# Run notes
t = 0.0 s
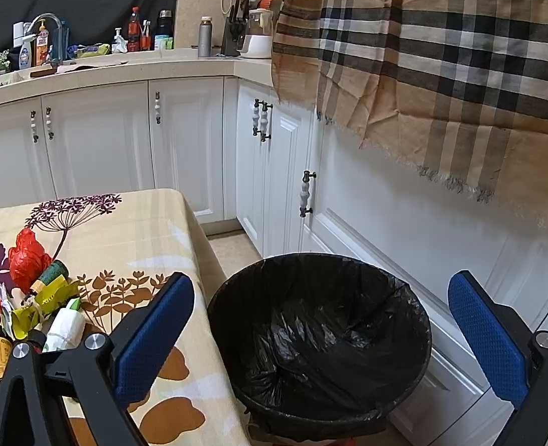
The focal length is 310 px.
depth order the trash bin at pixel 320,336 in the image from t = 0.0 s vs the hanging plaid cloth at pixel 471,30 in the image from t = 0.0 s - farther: the trash bin
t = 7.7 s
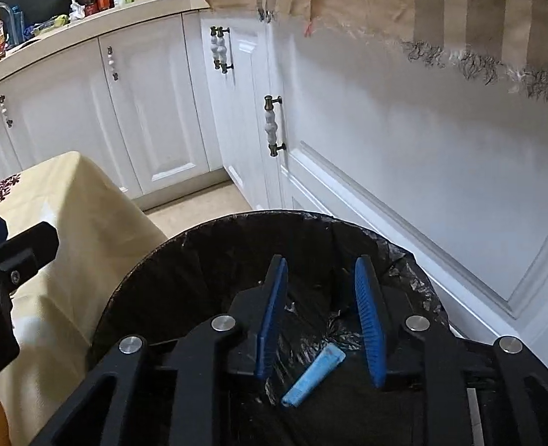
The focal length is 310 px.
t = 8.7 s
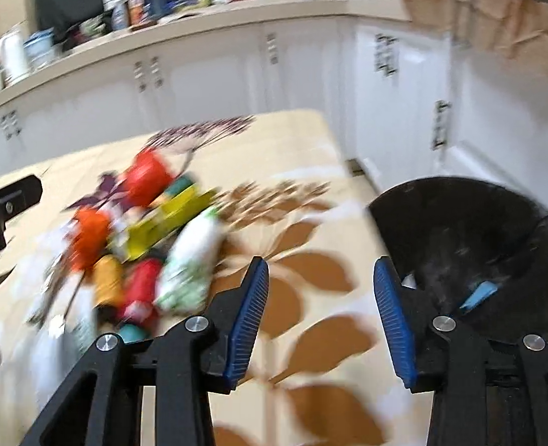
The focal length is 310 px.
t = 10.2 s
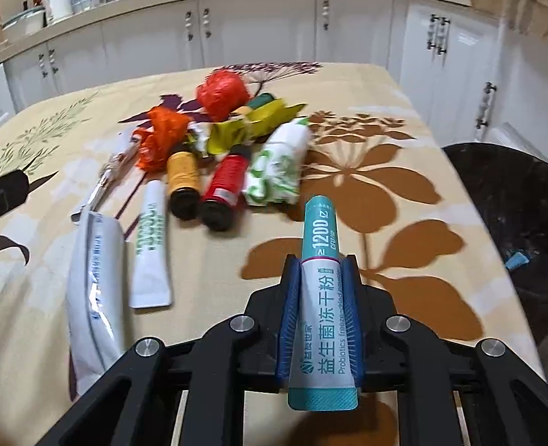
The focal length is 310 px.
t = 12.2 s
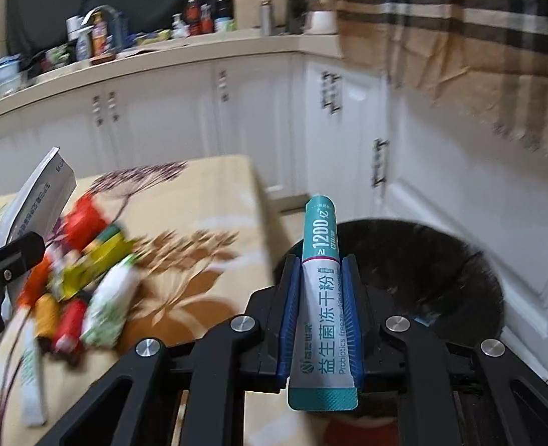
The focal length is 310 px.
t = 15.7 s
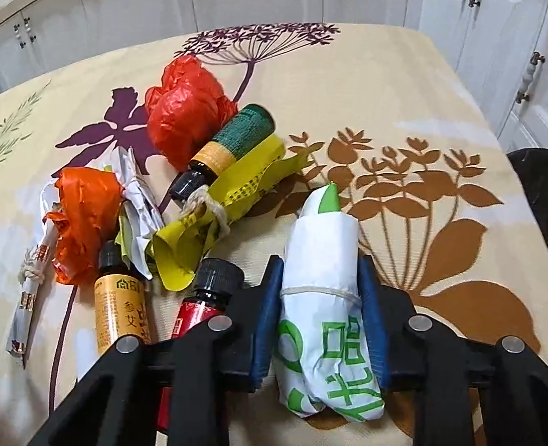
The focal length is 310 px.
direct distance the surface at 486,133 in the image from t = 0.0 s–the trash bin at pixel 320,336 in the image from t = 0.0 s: 38 cm
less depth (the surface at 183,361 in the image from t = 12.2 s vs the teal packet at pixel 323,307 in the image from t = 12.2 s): the surface at 183,361 in the image from t = 12.2 s
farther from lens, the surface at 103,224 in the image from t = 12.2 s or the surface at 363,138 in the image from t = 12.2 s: the surface at 363,138 in the image from t = 12.2 s
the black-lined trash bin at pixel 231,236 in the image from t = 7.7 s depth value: 31 cm
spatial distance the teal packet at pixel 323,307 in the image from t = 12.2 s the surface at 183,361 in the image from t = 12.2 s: 5 cm
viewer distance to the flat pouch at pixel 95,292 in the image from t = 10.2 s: 13 cm
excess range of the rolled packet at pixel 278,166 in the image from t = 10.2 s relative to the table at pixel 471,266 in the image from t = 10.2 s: 5 cm
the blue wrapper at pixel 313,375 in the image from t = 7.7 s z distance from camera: 27 cm
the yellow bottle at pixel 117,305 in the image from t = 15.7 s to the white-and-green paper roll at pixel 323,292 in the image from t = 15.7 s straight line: 8 cm
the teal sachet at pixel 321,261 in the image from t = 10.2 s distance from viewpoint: 11 cm
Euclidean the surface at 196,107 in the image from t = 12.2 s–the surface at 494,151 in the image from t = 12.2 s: 104 cm
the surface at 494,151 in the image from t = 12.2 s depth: 35 cm
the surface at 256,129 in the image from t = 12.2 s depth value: 122 cm
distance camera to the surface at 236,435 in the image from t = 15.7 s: 10 cm
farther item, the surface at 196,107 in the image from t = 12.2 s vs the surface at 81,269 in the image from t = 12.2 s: the surface at 196,107 in the image from t = 12.2 s
